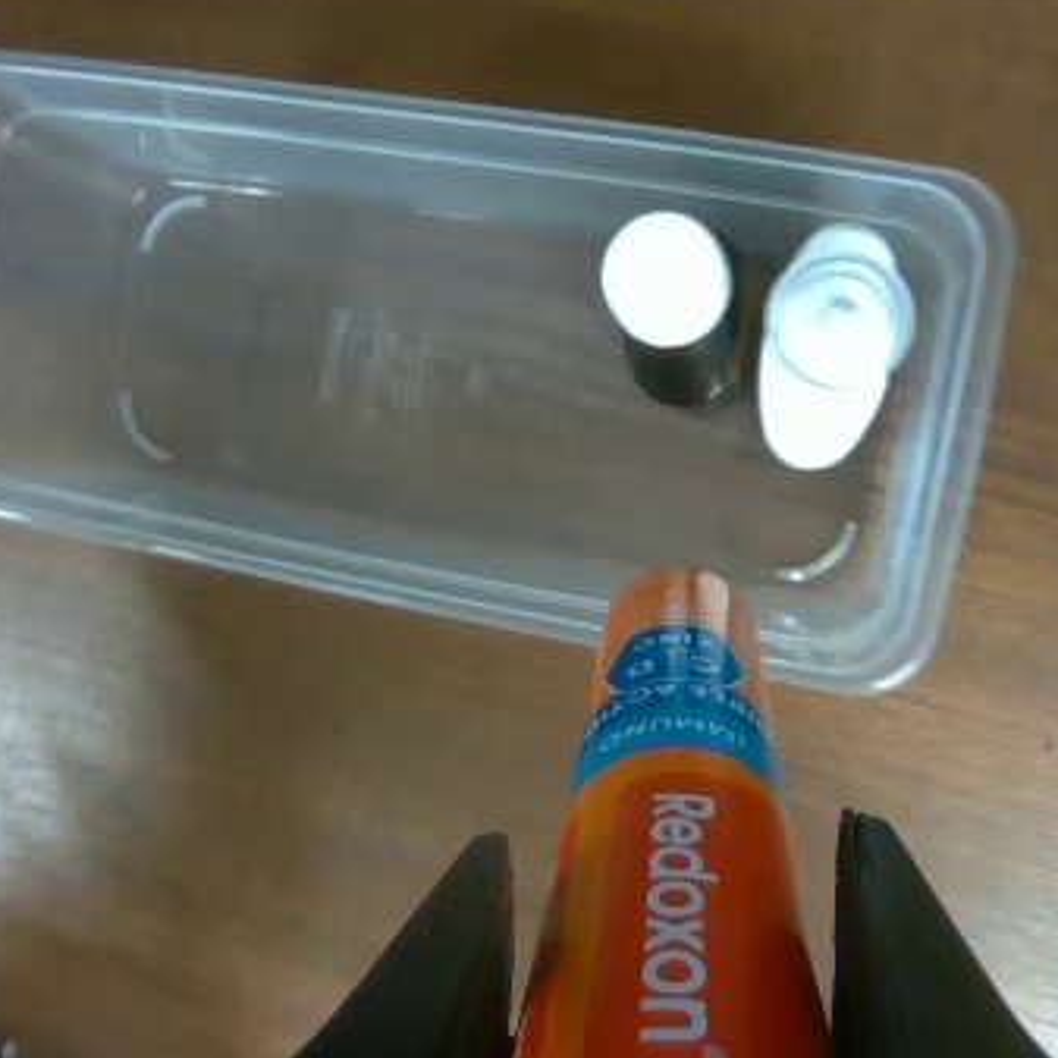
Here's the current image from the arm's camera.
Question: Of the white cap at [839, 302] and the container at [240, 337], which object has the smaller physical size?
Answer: white cap

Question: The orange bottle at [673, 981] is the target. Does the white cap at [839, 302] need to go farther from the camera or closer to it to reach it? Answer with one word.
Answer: closer

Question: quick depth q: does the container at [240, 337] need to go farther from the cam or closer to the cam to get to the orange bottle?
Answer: closer

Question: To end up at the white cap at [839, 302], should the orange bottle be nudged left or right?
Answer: right

